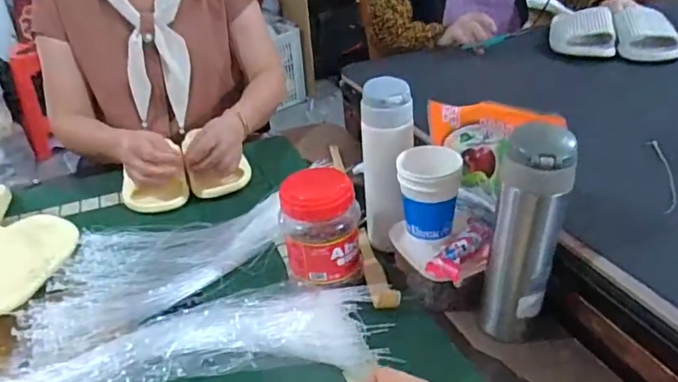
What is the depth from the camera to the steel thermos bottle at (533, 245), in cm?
54.5
